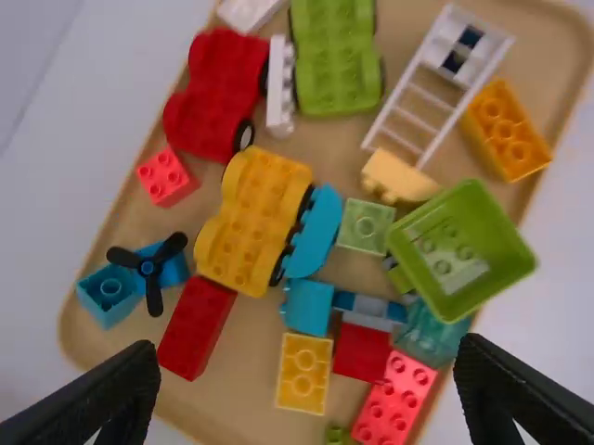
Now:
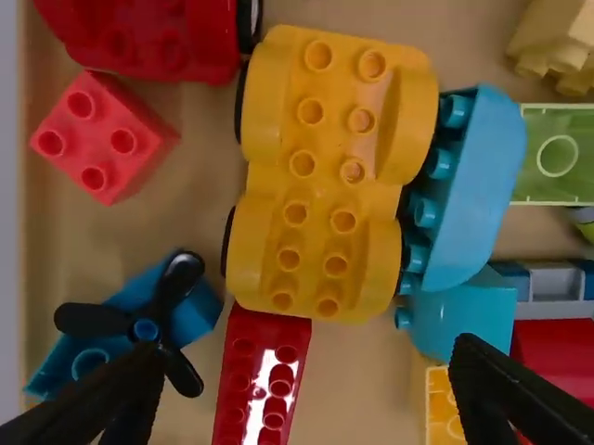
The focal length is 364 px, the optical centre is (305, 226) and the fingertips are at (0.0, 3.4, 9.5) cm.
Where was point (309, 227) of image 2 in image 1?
[242, 235]
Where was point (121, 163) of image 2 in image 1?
[168, 186]
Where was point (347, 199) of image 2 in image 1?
[262, 225]
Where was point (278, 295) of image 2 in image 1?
[217, 266]
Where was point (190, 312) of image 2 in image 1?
[172, 268]
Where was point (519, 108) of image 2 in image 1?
[346, 199]
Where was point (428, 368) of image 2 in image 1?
[285, 333]
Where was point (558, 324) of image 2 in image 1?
[367, 329]
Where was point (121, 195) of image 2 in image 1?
[162, 201]
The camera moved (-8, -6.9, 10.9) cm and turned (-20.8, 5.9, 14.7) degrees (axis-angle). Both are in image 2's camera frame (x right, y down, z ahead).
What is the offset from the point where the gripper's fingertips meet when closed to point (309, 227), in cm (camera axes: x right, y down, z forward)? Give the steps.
Same point in image 1: (242, 235)
Lens distortion: small
Without the rotation = (242, 235) rotated by (20.8, -5.9, -14.7) degrees = (185, 121)
Parallax in x = 185 - 309 = -124 px
Pixels from centre = 185 - 305 = -120 px
Depth = (focal length · move right - pixels from centre · move ahead) / parallax = (364 · (-8) - (-120) · 10.9) / (-124) = (-2912 - (-1308)) / (-124) = -1604 / (-124) = 12.9 cm
Right of the camera = (x - centre x) · depth / focal length = (309 - 305) · 12.9 / 364 = 0.1 cm
Down from the camera = (y - centre y) · depth / focal length = (227 - 226) · 12.9 / 364 = 0.0 cm
From the fingertips = (right, down, depth) - fingertips = (0.1, 0.0, 12.9) - (0.0, 3.4, 9.5) = (0.1, -3.4, 3.4) cm
If I closed now, would that point be between the fingertips? no
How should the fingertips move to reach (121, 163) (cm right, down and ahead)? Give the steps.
Same point in image 1: (168, 186)
Lens distortion: small
Without the rotation = (168, 186) rotated by (20.8, -5.9, -14.7) degrees = (82, 85)
Parallax in y = 85 - 163 = -78 px
Pixels from centre = 85 - 226 = -141 px
Depth = (focal length · move down - pixels from centre · move ahead) / parallax = (364 · (-6.9) - (-141) · 10.9) / (-78) = (-2511.6 - (-1536.9)) / (-78) = -974.7 / (-78) = 12.5 cm
Right of the camera = (x - centre x) · depth / focal length = (121 - 305) · 12.5 / 364 = -6.3 cm
Down from the camera = (y - centre y) · depth / focal length = (163 - 226) · 12.5 / 364 = -2.2 cm
From the fingertips = (right, down, depth) - fingertips = (-6.3, -2.2, 12.5) - (0.0, 3.4, 9.5) = (-6.3, -5.6, 3.0) cm
If I closed now, would that point be between the fingertips? no
